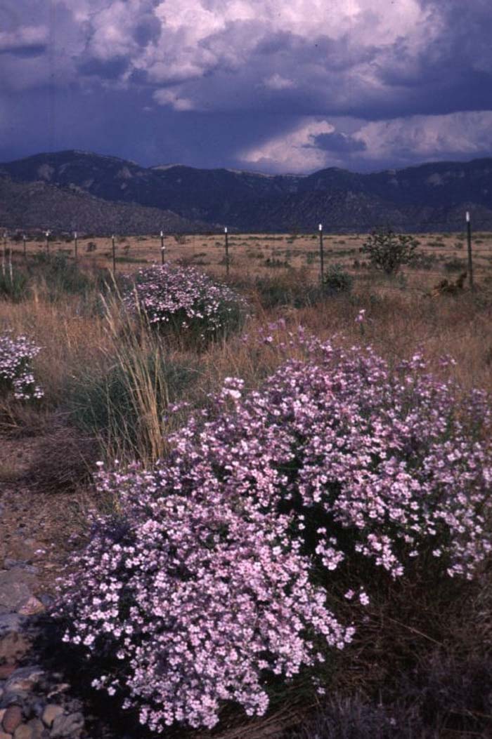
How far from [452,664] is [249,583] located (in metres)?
0.83

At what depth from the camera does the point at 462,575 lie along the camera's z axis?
3535 millimetres

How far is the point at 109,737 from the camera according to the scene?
11.6 feet

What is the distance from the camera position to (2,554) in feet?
17.7

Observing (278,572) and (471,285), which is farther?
(471,285)

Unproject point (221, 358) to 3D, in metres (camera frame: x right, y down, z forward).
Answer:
(-0.21, -0.10, 7.46)

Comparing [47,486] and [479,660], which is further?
[47,486]

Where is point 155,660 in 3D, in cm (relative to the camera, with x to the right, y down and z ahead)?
(-35, 112, 333)

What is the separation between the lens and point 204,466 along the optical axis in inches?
149

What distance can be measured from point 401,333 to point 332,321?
92cm

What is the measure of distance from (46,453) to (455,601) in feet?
13.0

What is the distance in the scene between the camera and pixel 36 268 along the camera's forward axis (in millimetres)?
22906

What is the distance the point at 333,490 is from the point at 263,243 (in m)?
67.9

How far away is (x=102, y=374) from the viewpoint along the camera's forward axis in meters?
7.37

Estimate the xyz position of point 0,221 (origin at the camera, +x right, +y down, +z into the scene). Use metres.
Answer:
(-21.39, -12.91, 75.38)

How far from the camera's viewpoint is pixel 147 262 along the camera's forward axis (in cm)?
4084

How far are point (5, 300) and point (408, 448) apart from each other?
12450 millimetres

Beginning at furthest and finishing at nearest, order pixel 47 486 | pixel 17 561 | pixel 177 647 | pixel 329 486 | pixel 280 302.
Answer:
pixel 280 302, pixel 47 486, pixel 17 561, pixel 329 486, pixel 177 647

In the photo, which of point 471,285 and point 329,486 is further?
point 471,285

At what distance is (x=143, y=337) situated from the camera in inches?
311

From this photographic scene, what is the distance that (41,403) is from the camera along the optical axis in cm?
825

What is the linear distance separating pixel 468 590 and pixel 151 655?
4.42ft

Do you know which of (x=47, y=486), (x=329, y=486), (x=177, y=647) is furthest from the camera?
(x=47, y=486)
